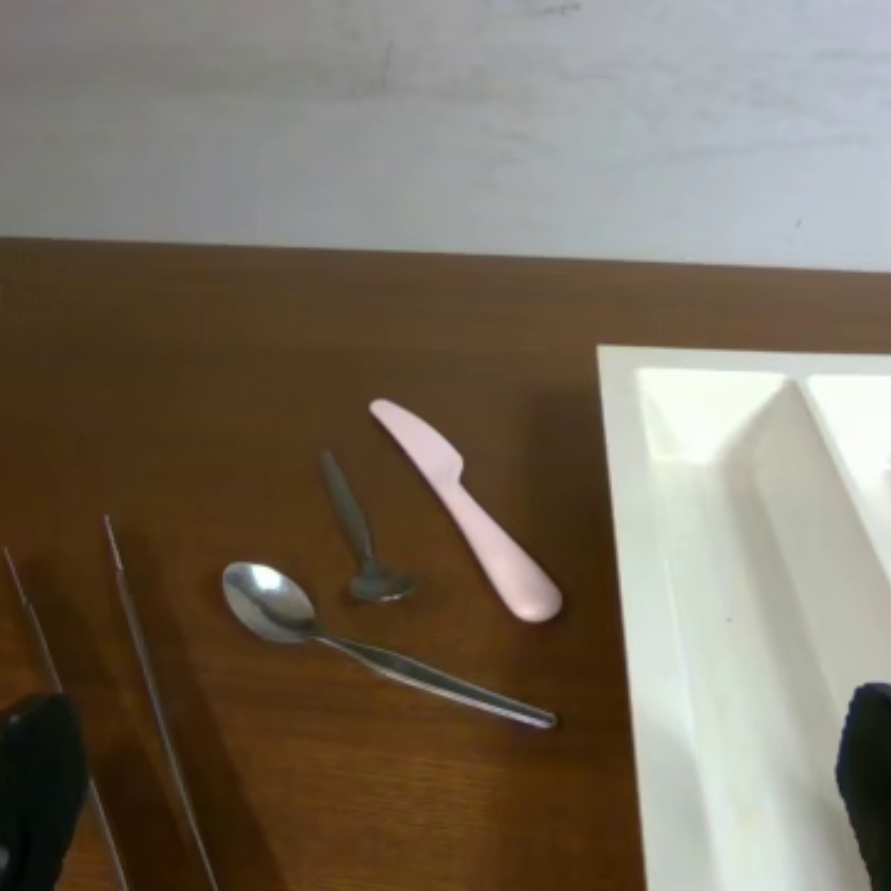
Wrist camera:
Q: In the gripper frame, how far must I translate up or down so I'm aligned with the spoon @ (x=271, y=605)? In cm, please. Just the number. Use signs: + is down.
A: 13.0
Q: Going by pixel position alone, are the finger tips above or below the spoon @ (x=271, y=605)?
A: below
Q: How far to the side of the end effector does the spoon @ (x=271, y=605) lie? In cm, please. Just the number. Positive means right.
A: -8.0
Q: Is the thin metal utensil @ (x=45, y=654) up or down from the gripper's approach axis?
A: down
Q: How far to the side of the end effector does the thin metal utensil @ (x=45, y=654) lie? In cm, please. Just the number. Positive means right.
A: -16.4
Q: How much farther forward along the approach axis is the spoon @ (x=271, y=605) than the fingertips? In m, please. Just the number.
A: 0.195
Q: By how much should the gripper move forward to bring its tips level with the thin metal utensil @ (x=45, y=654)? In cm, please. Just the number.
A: 17.1
